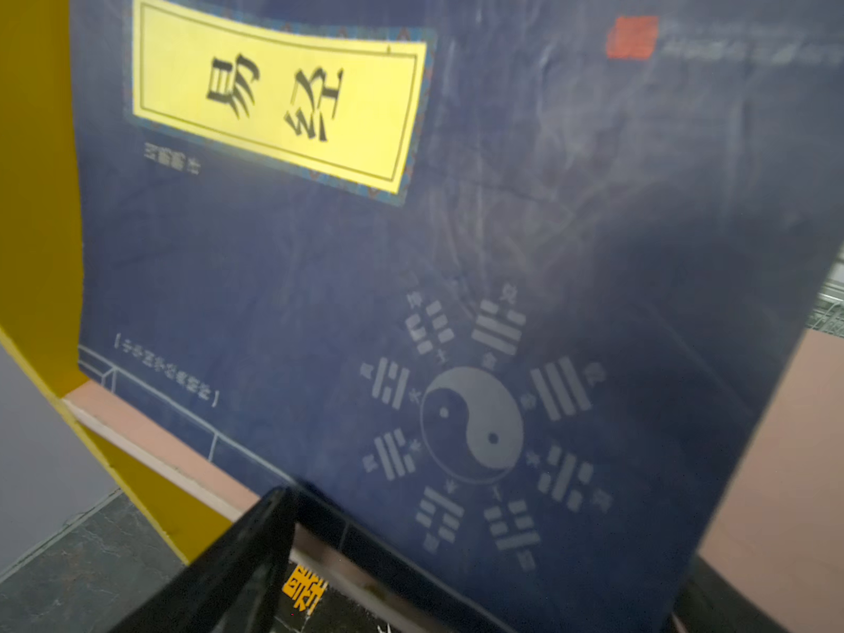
Q1. fingertips to the yellow label, forward component along the gripper's axis only?
(A) 0.4 cm
(B) 2.9 cm
(C) 1.4 cm
(D) 0.7 cm
A1. (B)

Q2. Homework: given the wrist camera view, must the robot's hand move up or down to point directly at the yellow label?
(A) up
(B) down
A2. (A)

Q3. Side of the yellow label with respect to the end effector: left or right?
(A) left
(B) right
A3. (A)

